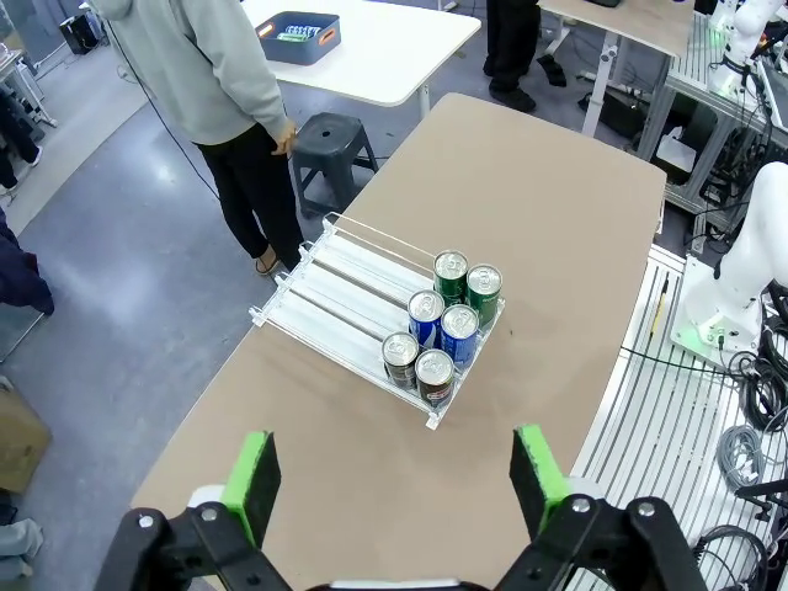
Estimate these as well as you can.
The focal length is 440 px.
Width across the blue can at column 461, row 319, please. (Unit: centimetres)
4.7 cm.
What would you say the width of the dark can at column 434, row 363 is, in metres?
0.046 m.
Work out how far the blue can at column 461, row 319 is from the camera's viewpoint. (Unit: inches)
23.6 in.
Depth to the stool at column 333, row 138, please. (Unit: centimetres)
171.7 cm.
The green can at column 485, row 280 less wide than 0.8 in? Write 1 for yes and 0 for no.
0
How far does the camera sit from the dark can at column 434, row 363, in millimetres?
589 mm.
